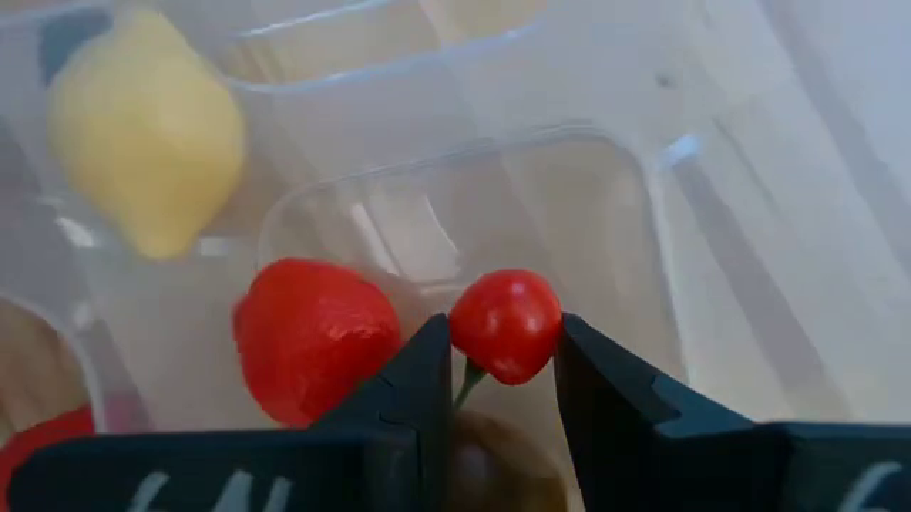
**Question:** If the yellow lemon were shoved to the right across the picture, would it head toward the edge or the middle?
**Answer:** the middle

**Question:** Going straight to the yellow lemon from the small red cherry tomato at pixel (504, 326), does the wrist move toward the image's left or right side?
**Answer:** left

